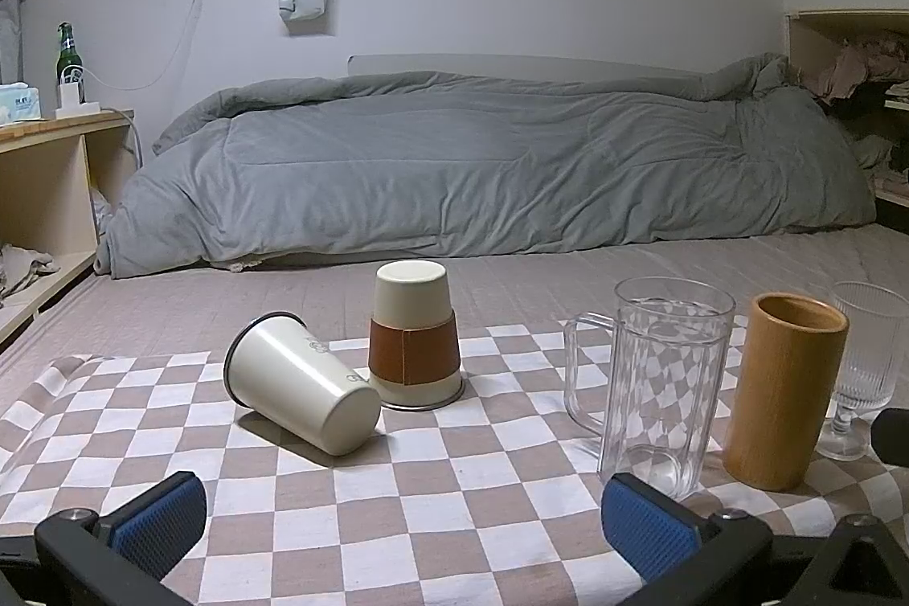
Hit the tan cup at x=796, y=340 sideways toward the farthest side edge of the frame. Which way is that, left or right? Left
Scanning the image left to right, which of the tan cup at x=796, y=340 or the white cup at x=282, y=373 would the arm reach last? The tan cup
